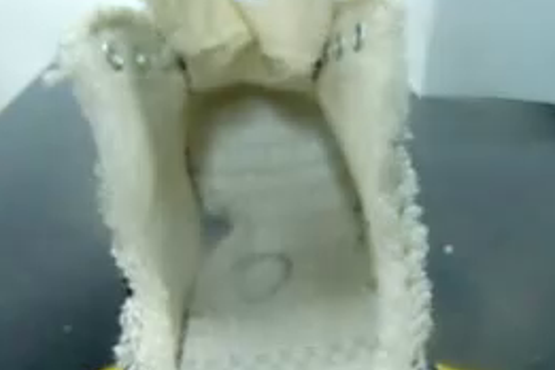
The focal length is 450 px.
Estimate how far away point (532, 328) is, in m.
0.148
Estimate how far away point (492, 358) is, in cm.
13.8
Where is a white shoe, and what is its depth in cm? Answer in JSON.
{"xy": [245, 105], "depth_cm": 16.4}
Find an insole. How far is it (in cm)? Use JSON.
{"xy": [277, 351], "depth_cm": 11.9}
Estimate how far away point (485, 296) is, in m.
0.164
